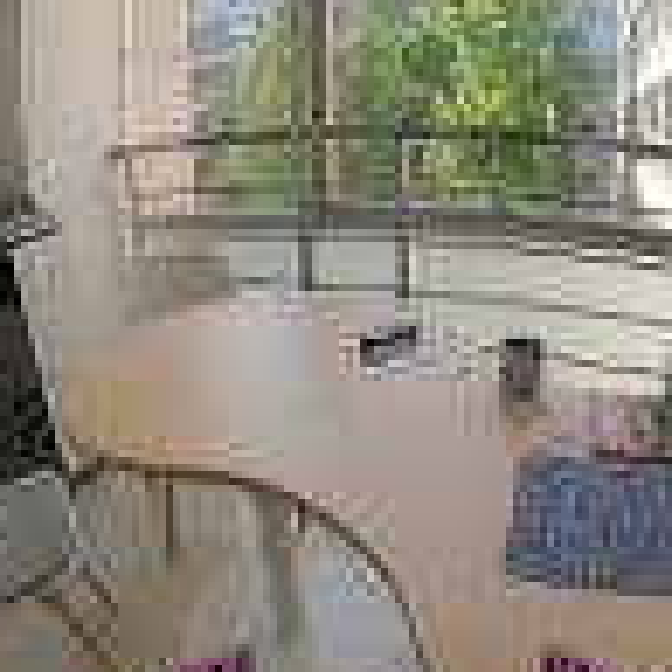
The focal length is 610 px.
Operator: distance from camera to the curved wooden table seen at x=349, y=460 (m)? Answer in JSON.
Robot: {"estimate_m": 0.80}
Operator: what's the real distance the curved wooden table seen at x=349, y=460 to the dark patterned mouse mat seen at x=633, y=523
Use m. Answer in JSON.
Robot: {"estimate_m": 0.38}
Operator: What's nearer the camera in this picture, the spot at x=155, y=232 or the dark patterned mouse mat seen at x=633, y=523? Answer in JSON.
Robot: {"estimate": "dark patterned mouse mat seen at x=633, y=523"}
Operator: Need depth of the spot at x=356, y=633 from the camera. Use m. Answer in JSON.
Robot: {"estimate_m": 1.36}
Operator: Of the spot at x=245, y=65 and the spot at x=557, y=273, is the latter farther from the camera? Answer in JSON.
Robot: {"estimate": false}
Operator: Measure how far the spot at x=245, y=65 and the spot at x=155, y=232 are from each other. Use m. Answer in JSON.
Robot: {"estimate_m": 0.91}
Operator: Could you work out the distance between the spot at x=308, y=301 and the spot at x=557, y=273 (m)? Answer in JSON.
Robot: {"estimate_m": 1.14}
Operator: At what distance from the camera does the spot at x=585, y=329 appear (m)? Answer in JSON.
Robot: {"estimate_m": 2.19}
